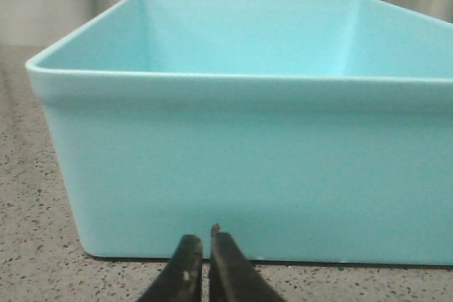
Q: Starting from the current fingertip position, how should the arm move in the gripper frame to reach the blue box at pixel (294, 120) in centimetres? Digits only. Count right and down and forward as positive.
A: 3.8, -3.2, 6.4
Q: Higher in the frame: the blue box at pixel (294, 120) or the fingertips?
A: the blue box at pixel (294, 120)
